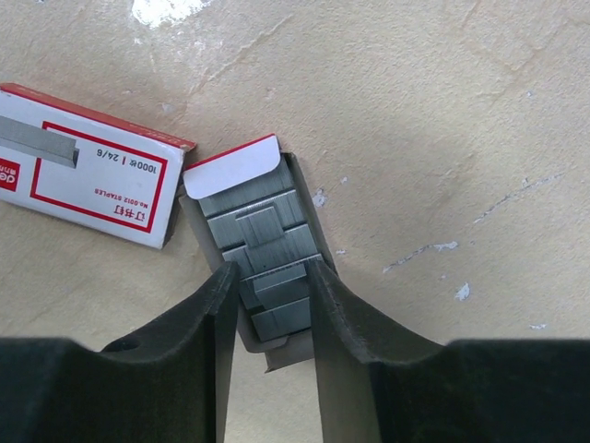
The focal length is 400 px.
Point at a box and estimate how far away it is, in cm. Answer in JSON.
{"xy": [67, 161], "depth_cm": 13.4}
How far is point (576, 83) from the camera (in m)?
0.141
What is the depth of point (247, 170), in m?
0.135
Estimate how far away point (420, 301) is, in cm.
16.4
